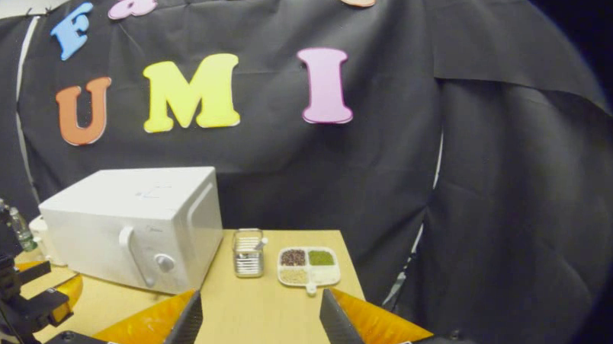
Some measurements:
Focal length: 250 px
Could you check if pixel (94,201) is closer to the camera than 29 inches? Answer yes or no.
Answer: Yes.
the depth at pixel (84,58)?
Answer: It's about 22.7 inches away.
From this vantage point, how far off is pixel (418,279)?
Answer: The depth is 37.2 inches.
how much farther is pixel (367,205) compared to pixel (89,303)
Answer: Just about 23.3 inches.
Say the depth of pixel (223,328).
Answer: I'd say 14.9 inches.
Please estimate how far pixel (89,303) lies from pixel (223,328).
Answer: I get 14.0 inches.
What is the true 3D distance from pixel (418,279) to pixel (367,205)?
Answer: About 19.7 inches apart.
Where along the depth axis is pixel (175,145), counting from the camera?
Answer: Roughly 30.9 inches from the viewpoint.
